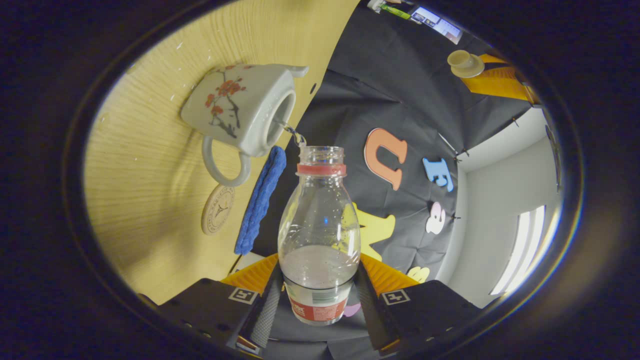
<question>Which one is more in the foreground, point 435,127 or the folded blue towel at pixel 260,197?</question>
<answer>The folded blue towel at pixel 260,197.</answer>
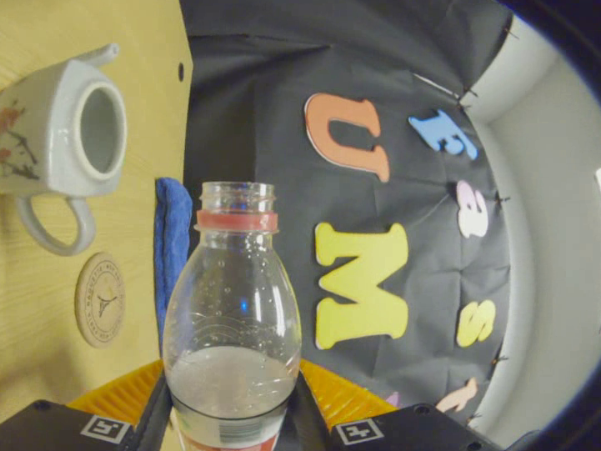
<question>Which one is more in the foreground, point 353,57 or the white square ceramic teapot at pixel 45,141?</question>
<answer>The white square ceramic teapot at pixel 45,141.</answer>
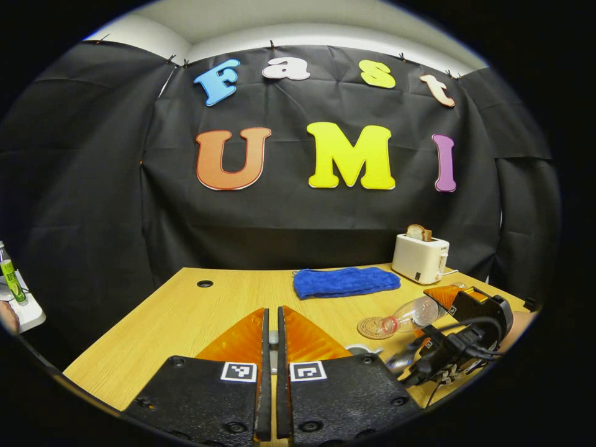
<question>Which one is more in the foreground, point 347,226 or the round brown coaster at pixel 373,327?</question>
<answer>The round brown coaster at pixel 373,327.</answer>
